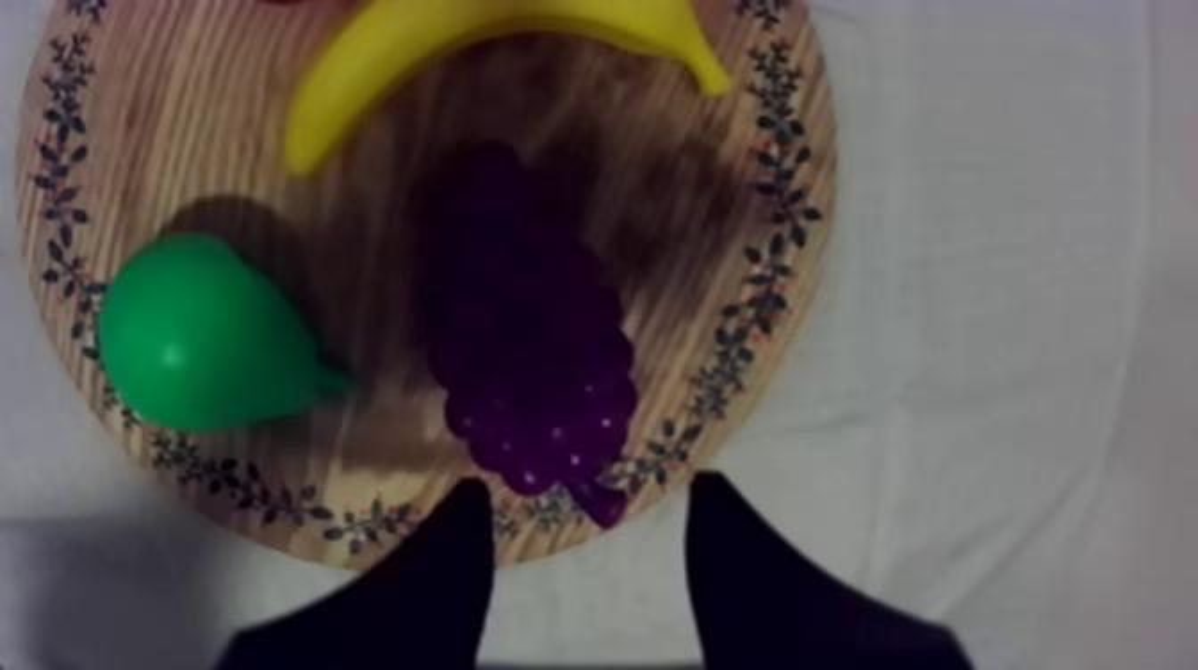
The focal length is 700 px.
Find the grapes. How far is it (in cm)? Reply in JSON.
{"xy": [525, 341], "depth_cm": 19.9}
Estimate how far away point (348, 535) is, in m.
0.246
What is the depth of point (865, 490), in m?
0.306
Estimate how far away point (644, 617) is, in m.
0.301
